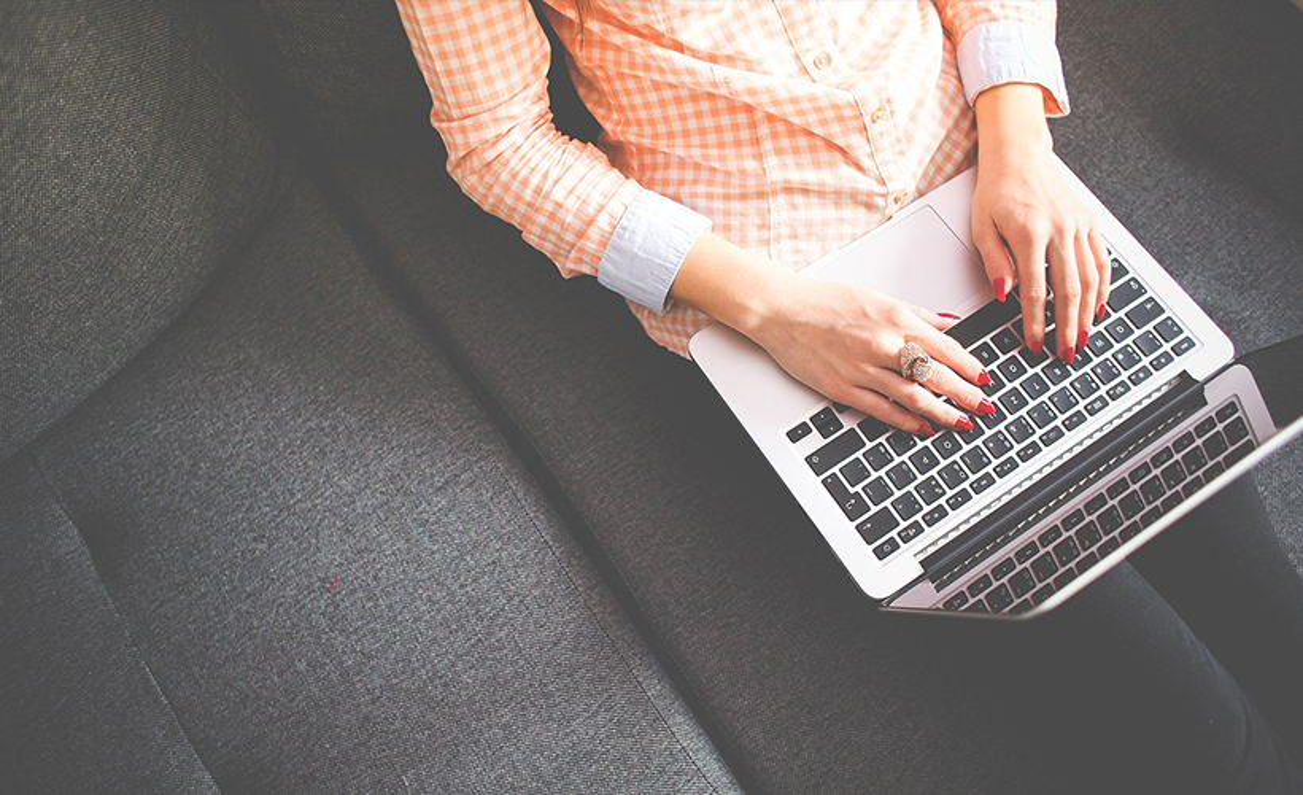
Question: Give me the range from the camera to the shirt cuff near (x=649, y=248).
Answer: It's roughly 70.4 cm from the lens.

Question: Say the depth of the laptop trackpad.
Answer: Roughly 71.5 cm.

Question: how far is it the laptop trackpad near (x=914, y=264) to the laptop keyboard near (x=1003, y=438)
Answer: Close to 14.3 cm.

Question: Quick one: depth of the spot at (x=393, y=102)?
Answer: I'd estimate 79.9 cm.

